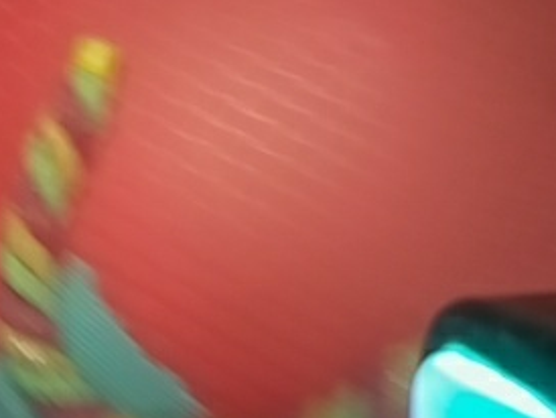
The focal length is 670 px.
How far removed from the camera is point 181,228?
0.722ft

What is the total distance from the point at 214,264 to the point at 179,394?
4.3 centimetres

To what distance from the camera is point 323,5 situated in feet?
0.758

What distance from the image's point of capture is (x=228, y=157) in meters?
0.223

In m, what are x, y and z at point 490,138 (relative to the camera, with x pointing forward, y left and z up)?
(0.233, -0.071, 0.023)

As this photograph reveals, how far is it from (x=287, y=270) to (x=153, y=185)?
2.05 inches

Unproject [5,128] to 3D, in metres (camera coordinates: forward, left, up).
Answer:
(0.217, 0.092, 0.027)

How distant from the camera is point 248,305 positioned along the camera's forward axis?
0.722 feet

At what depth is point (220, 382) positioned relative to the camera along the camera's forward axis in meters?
0.217

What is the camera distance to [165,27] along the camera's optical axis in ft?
0.738

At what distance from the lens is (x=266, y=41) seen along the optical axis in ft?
0.748

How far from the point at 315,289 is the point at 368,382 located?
0.034 m

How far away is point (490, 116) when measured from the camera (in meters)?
0.234

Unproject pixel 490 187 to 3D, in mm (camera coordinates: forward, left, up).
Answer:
(232, -70, 7)

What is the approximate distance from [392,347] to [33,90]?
0.481ft

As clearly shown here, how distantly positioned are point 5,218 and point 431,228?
141 millimetres

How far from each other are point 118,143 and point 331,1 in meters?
0.088

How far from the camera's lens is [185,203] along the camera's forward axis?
0.724 feet
